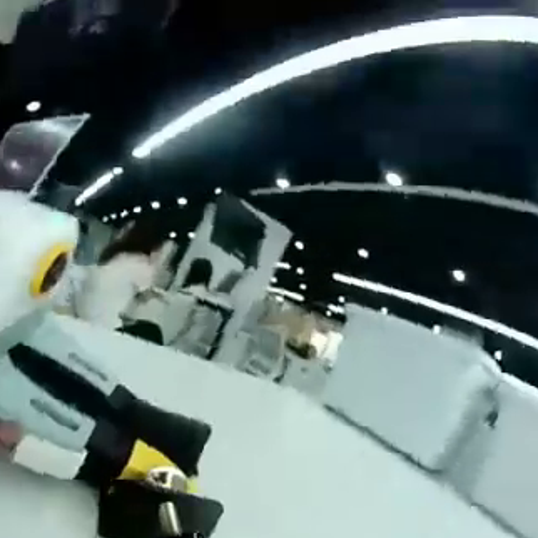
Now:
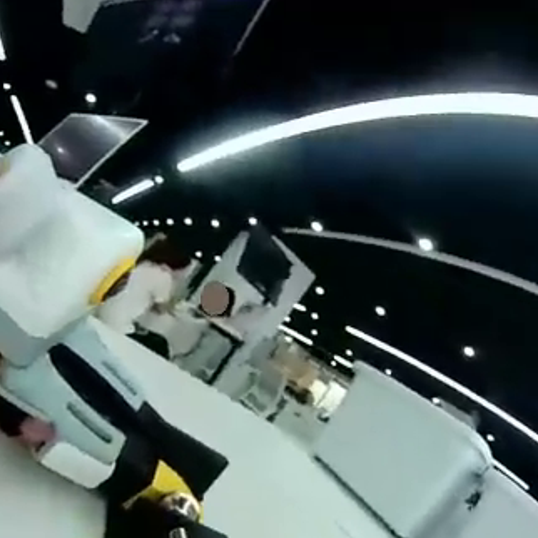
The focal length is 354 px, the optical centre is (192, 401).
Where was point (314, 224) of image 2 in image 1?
[280, 182]
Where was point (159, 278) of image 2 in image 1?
[138, 267]
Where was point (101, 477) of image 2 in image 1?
[75, 465]
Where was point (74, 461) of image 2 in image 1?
[46, 455]
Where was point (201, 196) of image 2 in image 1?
[162, 177]
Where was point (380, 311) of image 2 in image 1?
[363, 253]
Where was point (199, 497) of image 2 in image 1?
[187, 467]
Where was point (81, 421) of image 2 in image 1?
[46, 414]
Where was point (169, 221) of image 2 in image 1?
[137, 209]
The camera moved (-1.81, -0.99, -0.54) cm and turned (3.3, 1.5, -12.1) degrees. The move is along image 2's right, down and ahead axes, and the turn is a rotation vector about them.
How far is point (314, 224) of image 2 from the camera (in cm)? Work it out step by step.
Same point in image 1: (280, 182)
Lens distortion: too large to triangulate
Depth by eye ≈ 394.2 cm
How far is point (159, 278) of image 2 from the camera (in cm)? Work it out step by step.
Same point in image 1: (138, 267)
Lens distortion: too large to triangulate
Depth by eye ≈ 176.7 cm
